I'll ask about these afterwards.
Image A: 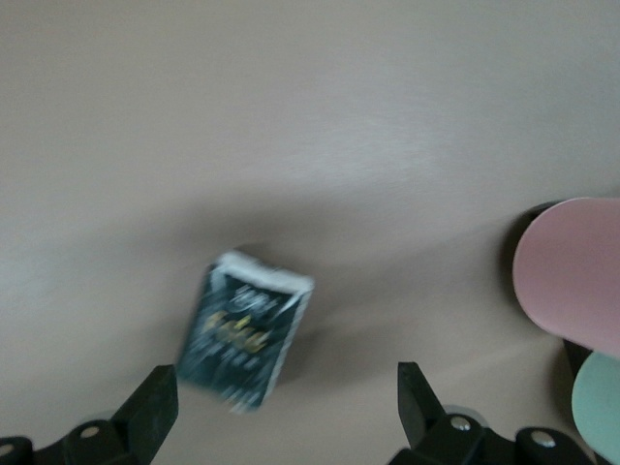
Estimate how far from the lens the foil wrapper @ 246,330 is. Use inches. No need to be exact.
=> around 8 in
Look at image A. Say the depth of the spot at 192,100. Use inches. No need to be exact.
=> around 9 in
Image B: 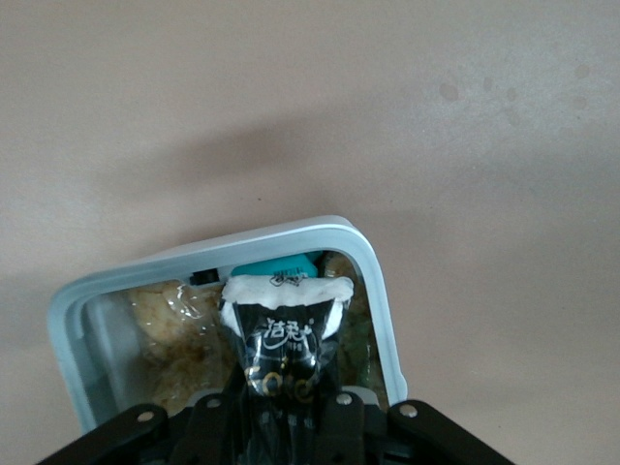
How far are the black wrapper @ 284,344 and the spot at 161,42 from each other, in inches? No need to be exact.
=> around 9 in
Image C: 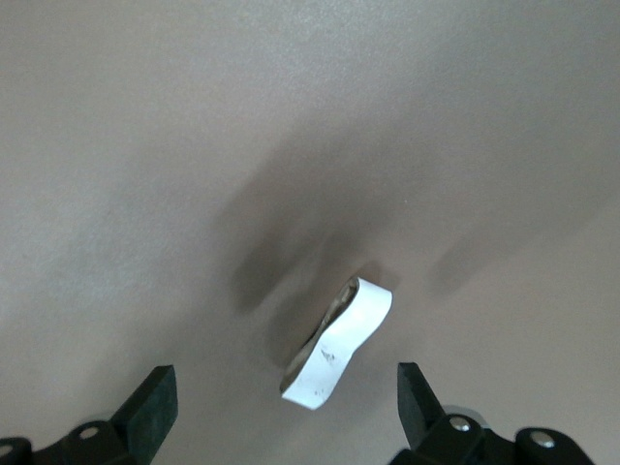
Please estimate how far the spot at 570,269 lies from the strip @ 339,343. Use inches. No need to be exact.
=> around 5 in
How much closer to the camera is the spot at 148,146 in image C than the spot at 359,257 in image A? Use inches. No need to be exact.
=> 3 in
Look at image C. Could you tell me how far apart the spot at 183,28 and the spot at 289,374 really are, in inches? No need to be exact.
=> around 6 in
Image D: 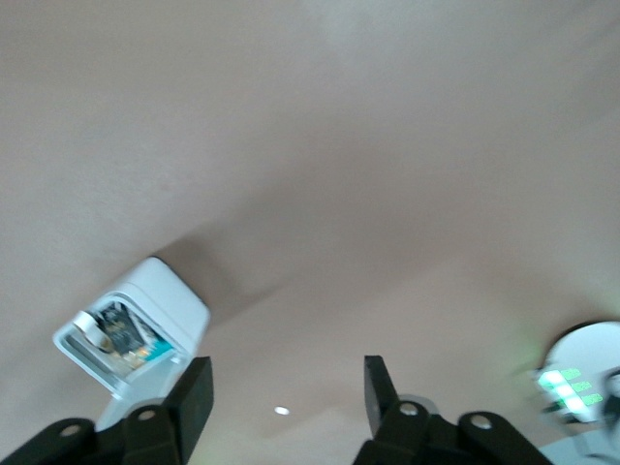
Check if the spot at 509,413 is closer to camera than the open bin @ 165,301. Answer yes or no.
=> no
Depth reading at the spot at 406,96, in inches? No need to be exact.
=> around 19 in
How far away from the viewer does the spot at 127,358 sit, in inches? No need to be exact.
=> around 22 in
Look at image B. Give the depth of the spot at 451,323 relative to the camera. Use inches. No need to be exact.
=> around 11 in
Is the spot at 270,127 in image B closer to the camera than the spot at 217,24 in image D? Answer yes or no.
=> yes
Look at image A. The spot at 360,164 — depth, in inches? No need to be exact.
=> around 9 in
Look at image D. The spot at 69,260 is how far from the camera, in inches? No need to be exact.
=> around 24 in
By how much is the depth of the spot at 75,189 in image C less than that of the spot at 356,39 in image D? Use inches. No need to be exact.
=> 12 in
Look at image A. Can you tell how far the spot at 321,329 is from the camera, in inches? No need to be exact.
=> around 9 in
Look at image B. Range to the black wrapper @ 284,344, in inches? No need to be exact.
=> around 5 in
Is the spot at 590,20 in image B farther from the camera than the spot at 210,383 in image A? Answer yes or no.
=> yes
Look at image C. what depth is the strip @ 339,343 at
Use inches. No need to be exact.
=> around 7 in
